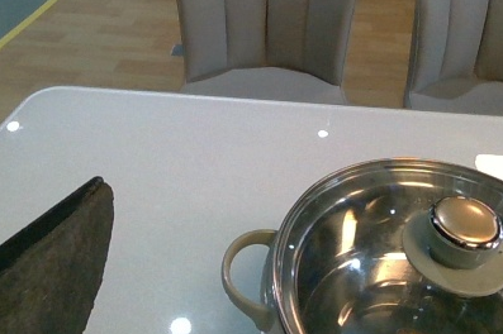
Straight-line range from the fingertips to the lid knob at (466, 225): 25 centimetres.
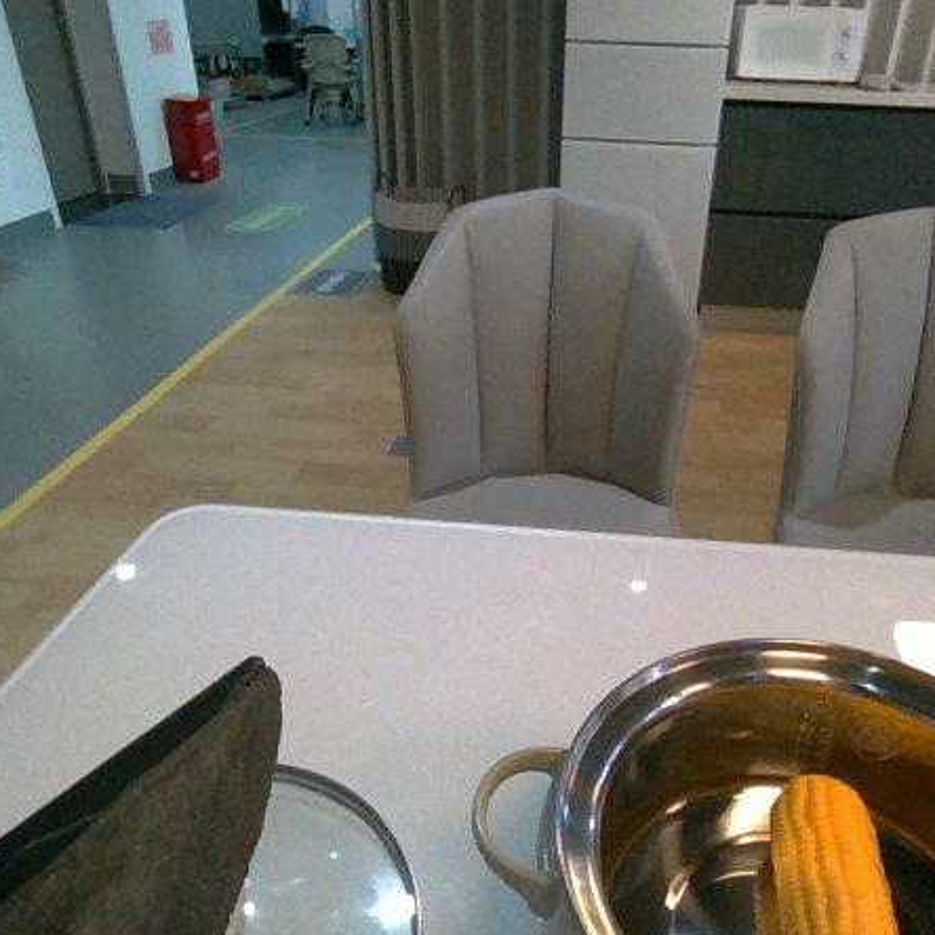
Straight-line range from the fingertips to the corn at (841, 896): 29 centimetres.
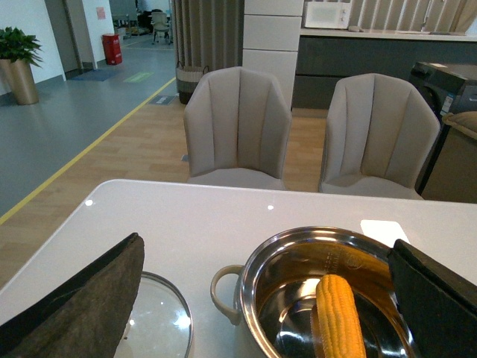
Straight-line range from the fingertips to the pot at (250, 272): 29 centimetres.
